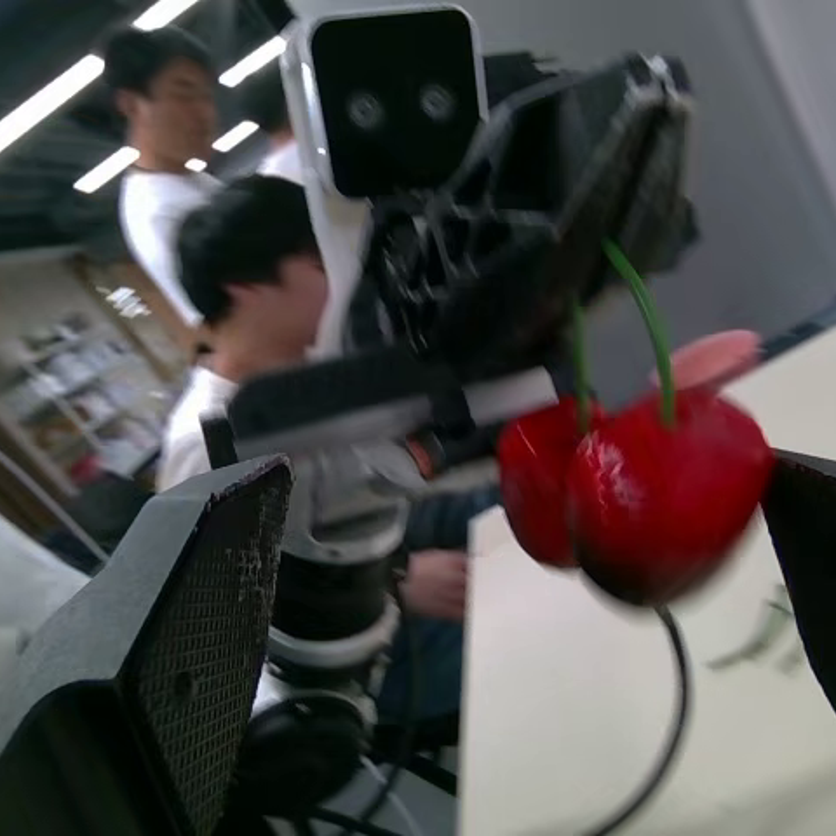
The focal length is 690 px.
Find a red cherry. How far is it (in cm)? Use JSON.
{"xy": [664, 497], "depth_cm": 8.6}
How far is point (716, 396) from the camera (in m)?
0.094
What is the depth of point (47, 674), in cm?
5.7
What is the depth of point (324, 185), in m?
0.158
